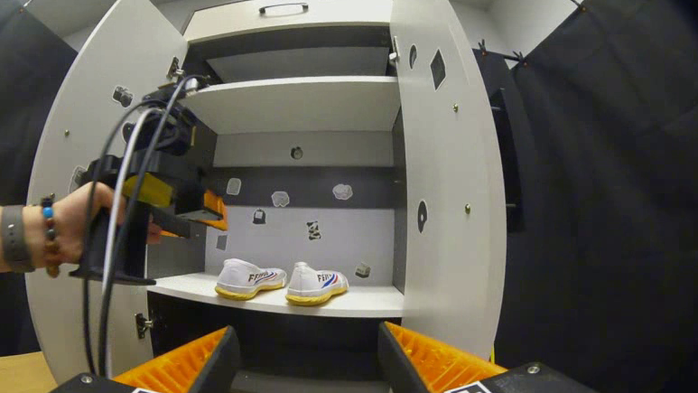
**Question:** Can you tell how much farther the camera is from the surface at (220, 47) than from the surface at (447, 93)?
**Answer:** about 31.3 centimetres

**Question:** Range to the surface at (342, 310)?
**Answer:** about 43.8 centimetres

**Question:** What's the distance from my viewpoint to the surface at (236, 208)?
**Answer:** about 75.0 centimetres

